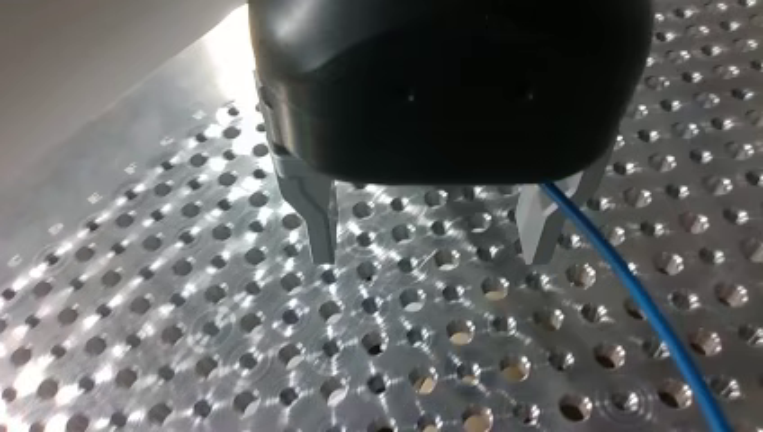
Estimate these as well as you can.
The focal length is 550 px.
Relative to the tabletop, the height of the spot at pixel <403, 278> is 0.0 inches.
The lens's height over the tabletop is 6.5 inches.
